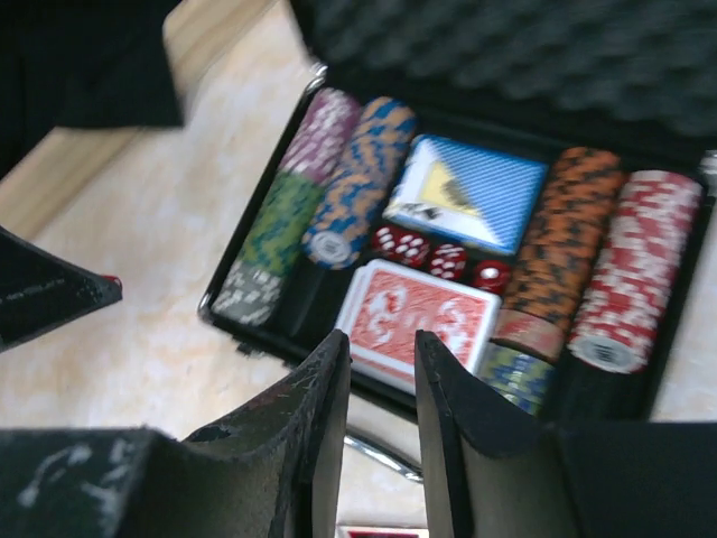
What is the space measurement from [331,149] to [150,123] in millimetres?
201

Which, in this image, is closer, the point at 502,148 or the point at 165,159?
the point at 502,148

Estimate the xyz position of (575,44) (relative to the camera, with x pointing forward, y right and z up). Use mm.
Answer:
(264, 123, 127)

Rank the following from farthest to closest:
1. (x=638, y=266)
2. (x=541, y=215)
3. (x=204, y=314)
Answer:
1. (x=204, y=314)
2. (x=541, y=215)
3. (x=638, y=266)

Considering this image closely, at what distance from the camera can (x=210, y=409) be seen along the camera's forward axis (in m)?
0.37

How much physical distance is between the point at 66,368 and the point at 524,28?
0.44 meters

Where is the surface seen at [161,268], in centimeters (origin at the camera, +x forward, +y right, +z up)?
(42.5, -16.6, 0.0)

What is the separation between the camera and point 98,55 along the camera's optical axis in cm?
46.8

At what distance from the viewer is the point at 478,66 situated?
31.1 centimetres

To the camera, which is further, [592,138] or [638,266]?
[592,138]

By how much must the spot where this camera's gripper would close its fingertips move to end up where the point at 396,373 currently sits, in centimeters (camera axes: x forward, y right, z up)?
(15.3, 1.6, -4.4)

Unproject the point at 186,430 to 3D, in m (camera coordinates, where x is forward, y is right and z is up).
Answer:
(0.374, -0.129, -0.122)

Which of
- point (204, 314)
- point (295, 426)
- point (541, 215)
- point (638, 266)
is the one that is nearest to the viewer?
point (295, 426)

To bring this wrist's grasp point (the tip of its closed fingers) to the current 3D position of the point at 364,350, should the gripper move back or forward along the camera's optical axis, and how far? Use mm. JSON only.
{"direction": "forward", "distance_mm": 164}

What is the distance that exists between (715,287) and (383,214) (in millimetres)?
217

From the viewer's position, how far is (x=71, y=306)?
0.944 feet

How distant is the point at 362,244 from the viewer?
341 mm

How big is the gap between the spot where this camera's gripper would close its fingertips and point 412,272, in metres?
0.17

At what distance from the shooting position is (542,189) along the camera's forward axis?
0.31 metres

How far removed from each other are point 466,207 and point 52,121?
0.37 m

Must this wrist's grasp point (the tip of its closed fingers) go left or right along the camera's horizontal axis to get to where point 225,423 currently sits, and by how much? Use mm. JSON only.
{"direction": "left", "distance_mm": 30}

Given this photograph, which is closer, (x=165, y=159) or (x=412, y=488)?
(x=412, y=488)

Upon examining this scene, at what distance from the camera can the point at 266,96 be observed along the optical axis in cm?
44.1

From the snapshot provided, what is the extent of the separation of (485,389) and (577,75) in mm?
254

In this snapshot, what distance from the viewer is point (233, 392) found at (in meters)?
0.37

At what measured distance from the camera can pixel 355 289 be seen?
1.075ft

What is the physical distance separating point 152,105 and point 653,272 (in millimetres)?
422
